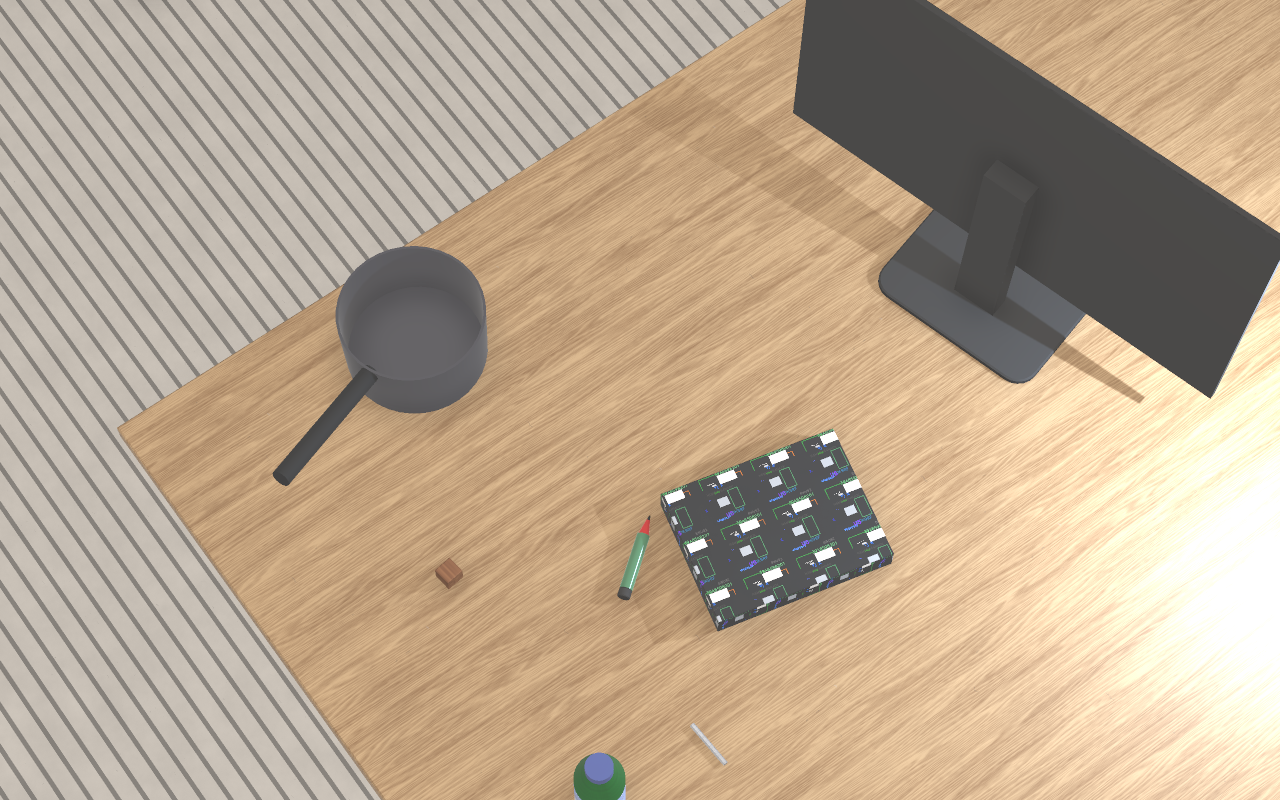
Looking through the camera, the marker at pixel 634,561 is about 9.4 feet away.
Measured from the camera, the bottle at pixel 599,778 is 8.6 feet away.
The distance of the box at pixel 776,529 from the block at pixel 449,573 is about 1.2 feet.
